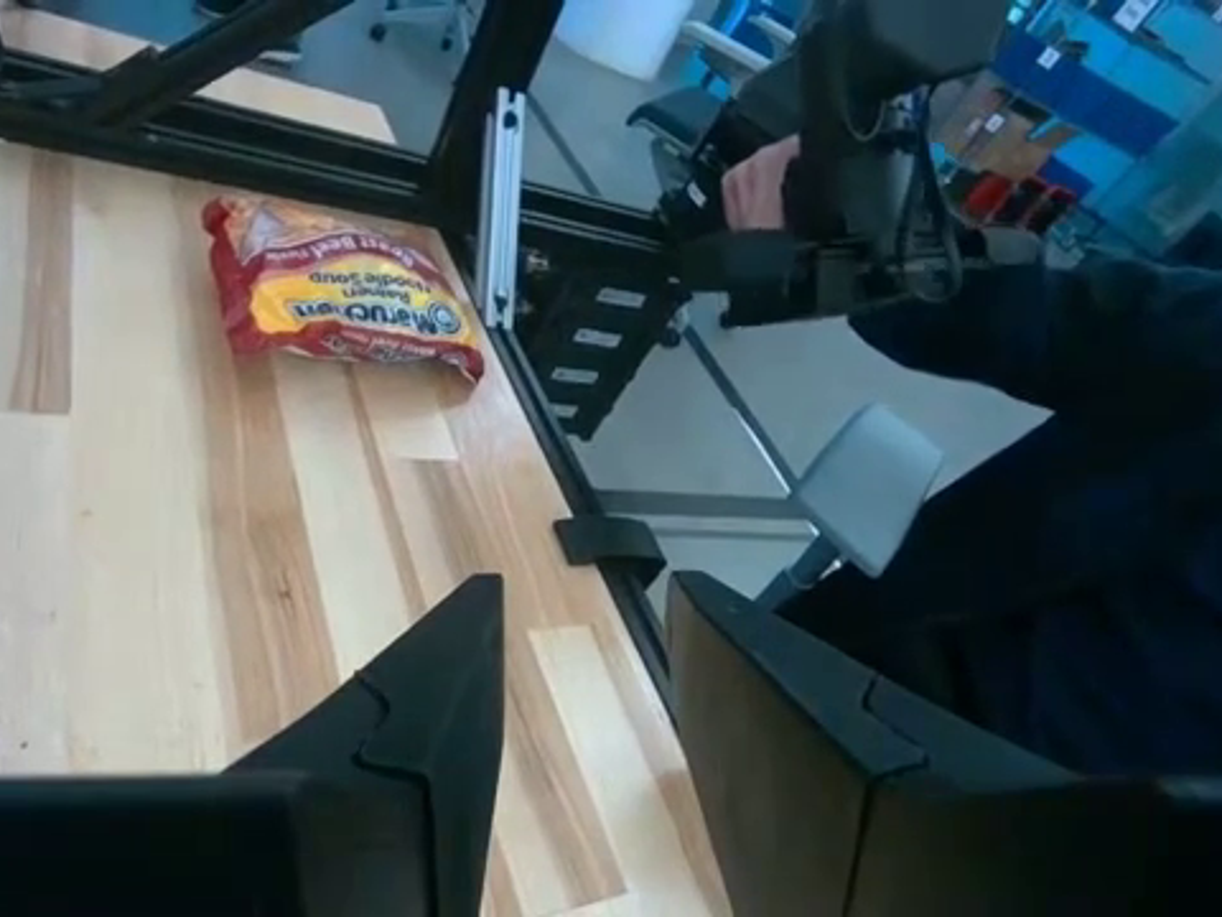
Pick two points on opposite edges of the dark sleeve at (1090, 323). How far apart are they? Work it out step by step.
Actual span: about 11.5 cm
Endpoints: (1086, 263), (1096, 403)
Apparent span = sqrt((1096 - 1086)^2 + (403 - 263)^2) = 140 px
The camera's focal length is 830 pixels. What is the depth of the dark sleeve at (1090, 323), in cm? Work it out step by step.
Depth = focal length * actual span / apparent span = 830 * 11.5 / 140 = 68.2 cm
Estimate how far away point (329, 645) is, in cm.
31.6
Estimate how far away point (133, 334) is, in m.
0.39
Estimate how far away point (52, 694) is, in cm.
26.1
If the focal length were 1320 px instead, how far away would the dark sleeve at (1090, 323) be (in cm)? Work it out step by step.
Depth = focal length * actual span / apparent span = 1320 * 11.5 / 140 = 108.4 cm
